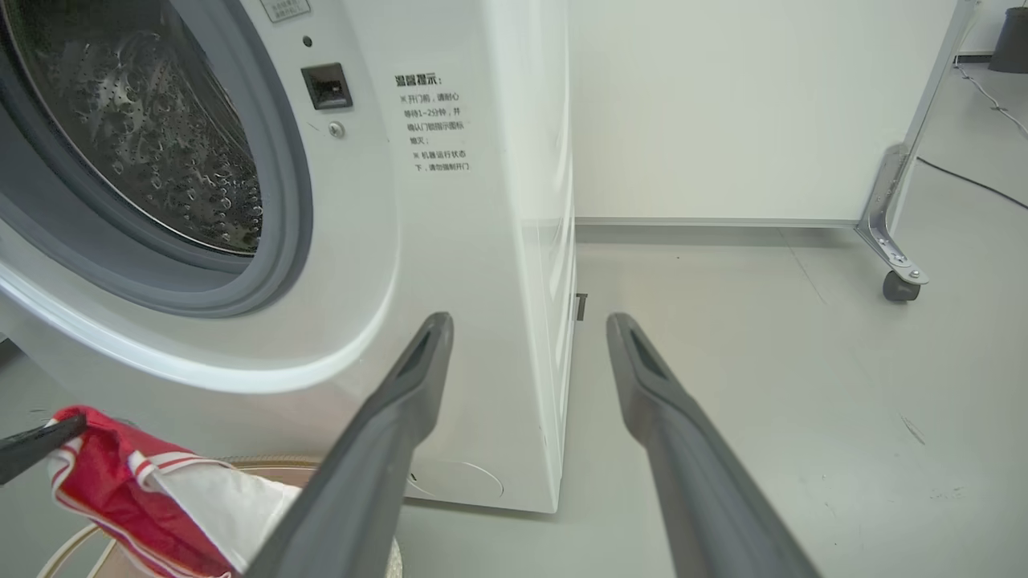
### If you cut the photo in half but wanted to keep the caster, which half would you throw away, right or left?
Left

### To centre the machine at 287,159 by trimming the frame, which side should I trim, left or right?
Right

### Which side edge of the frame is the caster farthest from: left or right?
Left

